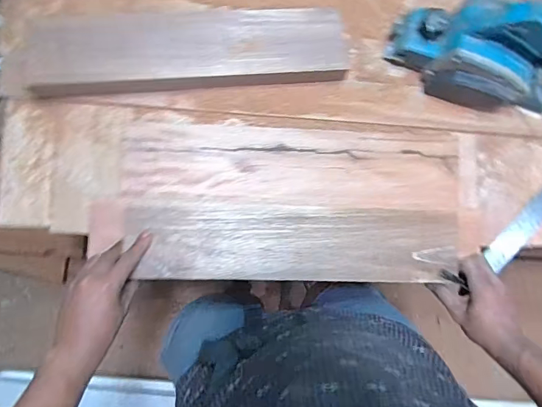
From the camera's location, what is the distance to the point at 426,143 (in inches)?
25.88

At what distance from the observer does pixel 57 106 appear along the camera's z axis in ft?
2.083

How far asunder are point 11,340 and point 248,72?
119.7 centimetres

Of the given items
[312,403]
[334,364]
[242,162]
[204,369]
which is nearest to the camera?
[312,403]

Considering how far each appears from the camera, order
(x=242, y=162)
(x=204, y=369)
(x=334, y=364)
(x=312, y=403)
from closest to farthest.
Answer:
1. (x=312, y=403)
2. (x=334, y=364)
3. (x=204, y=369)
4. (x=242, y=162)

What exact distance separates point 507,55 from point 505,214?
0.808ft

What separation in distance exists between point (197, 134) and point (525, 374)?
53.1cm

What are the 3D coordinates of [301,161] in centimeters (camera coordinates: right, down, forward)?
(4.4, -6.1, 62.5)

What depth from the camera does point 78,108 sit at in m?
0.640

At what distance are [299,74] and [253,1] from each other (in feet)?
0.493

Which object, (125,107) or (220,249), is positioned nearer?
(220,249)

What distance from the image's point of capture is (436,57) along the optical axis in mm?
643

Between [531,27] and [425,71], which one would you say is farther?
[425,71]

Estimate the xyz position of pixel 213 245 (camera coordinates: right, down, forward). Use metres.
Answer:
(-0.078, 0.057, 0.581)

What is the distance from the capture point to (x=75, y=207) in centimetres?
63.7

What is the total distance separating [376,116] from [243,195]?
255 millimetres

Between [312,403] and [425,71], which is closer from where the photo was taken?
[312,403]

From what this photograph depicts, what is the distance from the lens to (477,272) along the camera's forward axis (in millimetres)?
583

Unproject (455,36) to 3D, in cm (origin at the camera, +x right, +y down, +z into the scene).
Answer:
(26.5, -23.9, 61.5)

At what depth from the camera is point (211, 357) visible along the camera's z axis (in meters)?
0.527

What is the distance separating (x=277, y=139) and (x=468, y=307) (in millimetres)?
355

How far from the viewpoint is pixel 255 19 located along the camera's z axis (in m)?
0.655

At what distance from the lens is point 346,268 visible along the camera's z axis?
0.599m
